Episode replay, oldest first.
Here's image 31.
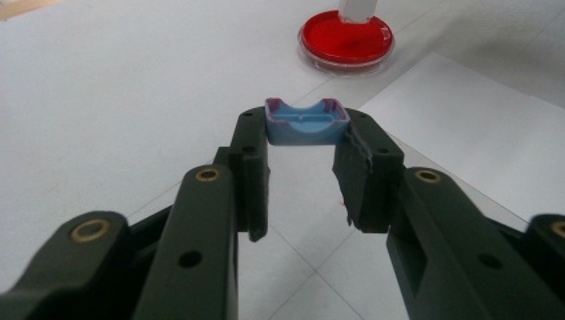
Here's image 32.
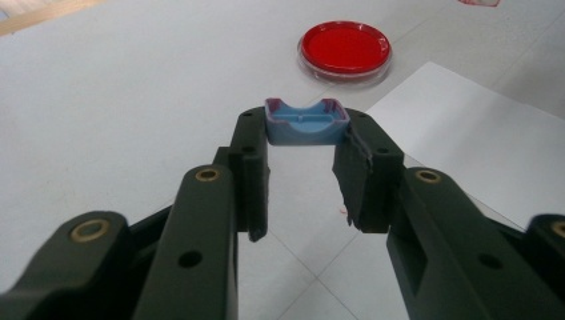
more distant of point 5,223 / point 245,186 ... point 5,223
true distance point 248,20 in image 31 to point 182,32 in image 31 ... 7 cm
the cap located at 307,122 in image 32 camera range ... 8 cm
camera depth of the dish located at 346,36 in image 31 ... 24 cm
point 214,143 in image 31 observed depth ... 19 cm
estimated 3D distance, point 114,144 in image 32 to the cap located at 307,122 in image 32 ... 18 cm
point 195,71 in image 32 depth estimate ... 25 cm
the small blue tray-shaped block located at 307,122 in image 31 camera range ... 8 cm
